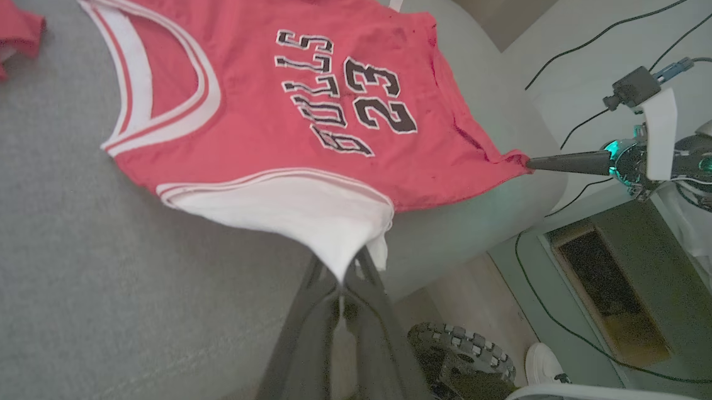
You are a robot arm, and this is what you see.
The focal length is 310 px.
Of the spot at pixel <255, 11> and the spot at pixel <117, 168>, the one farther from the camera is the spot at pixel <255, 11>.
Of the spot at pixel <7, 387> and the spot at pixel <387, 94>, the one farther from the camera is the spot at pixel <387, 94>.
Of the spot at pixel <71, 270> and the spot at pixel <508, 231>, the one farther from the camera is the spot at pixel <508, 231>.
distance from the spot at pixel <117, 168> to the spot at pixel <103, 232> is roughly 43 mm
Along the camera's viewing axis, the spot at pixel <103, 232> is 176 mm out.
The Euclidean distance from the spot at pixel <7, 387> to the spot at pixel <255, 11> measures 339 mm.
